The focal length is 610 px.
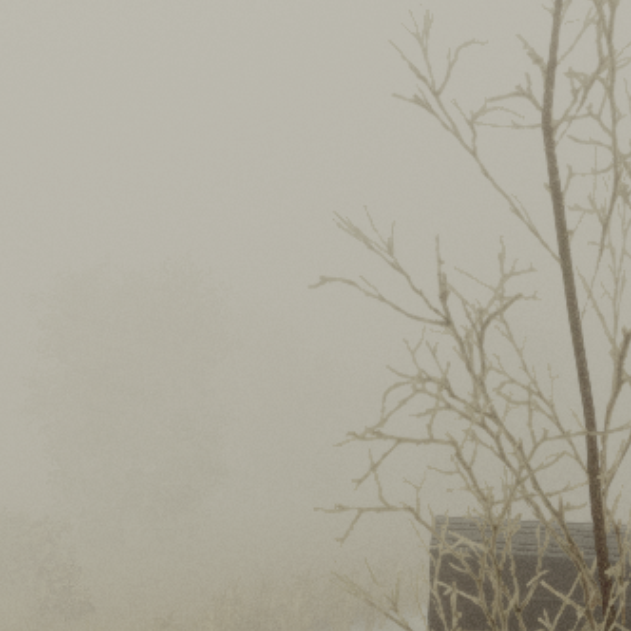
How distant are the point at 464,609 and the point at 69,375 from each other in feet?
112

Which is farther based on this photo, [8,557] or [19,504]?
[19,504]

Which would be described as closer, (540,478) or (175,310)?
(175,310)

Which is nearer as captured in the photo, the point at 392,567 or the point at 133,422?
the point at 392,567

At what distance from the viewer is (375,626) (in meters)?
25.5

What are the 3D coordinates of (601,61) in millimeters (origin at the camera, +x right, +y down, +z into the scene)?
(2096, -1852, 4134)

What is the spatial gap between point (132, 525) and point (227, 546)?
10731 mm

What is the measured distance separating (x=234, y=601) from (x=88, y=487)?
23.7 meters

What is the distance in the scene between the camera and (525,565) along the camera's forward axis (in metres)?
9.63

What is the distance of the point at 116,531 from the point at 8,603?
39.3 ft

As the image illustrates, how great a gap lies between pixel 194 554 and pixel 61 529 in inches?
359

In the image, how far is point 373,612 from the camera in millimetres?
24742

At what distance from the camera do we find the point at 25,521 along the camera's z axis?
31604 mm

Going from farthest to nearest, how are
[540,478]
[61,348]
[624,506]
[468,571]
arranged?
[624,506]
[540,478]
[61,348]
[468,571]

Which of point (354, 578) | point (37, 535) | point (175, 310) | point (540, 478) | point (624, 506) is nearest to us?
point (354, 578)
